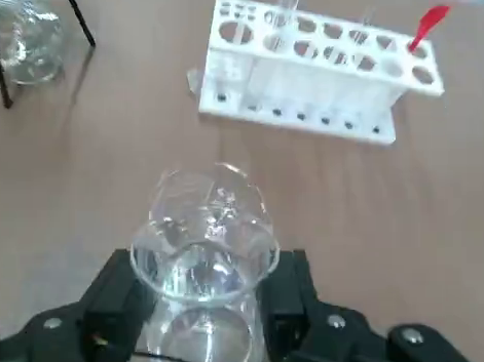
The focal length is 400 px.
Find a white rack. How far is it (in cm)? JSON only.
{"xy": [296, 70], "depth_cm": 36.7}
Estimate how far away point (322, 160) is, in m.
0.418
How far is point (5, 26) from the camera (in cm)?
35.0
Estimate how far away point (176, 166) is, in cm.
38.3
